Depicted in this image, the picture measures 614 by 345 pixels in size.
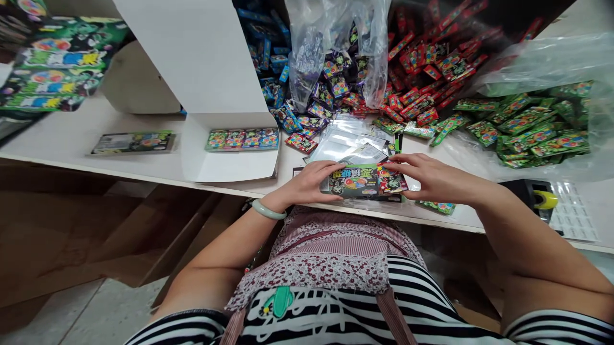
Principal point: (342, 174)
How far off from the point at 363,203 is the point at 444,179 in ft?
0.658

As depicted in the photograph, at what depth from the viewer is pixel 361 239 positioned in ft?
1.038

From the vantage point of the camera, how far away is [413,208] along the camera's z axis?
367mm

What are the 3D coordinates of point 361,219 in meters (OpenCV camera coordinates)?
(0.051, 0.163, 0.421)

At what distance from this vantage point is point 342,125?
442 millimetres

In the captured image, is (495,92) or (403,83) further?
(403,83)

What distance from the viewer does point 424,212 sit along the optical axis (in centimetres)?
36.3

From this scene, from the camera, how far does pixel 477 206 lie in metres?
0.199

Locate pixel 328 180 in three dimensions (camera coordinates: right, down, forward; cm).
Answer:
(-2.9, 1.9, 31.9)

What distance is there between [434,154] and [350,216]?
0.331 m

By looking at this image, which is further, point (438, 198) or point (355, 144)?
point (355, 144)

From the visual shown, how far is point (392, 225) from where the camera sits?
0.414m

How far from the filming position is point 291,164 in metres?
0.406

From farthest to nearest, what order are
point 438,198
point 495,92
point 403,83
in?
point 403,83
point 495,92
point 438,198

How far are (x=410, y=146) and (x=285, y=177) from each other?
0.359m

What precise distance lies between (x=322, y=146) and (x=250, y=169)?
19.2 cm

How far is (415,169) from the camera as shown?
0.235m

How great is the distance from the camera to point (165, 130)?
425 mm

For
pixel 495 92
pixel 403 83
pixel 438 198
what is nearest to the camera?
pixel 438 198

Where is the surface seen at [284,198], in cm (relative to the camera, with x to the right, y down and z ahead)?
(-10.5, 5.8, 27.6)

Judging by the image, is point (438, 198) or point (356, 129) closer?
point (438, 198)

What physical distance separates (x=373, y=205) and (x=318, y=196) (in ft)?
0.478

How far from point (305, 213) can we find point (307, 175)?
239 mm
